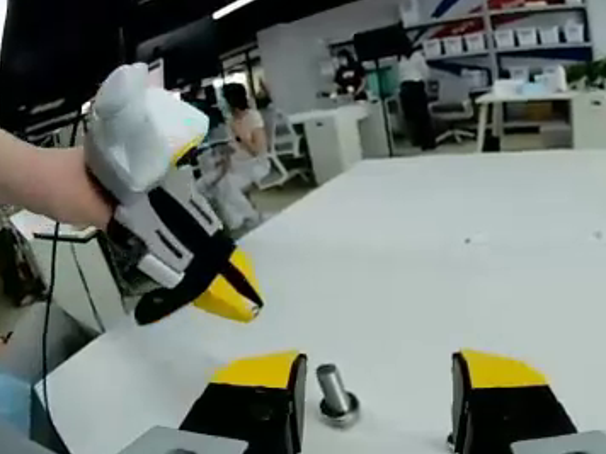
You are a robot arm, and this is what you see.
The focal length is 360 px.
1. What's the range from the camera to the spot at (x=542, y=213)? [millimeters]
~558 mm.
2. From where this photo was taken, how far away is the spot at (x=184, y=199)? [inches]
~11.0 in.
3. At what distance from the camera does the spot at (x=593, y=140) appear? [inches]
~82.2 in.
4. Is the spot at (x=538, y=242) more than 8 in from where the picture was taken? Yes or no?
Yes.
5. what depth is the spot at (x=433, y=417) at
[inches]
~10.8 in.
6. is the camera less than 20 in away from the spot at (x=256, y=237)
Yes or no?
No.
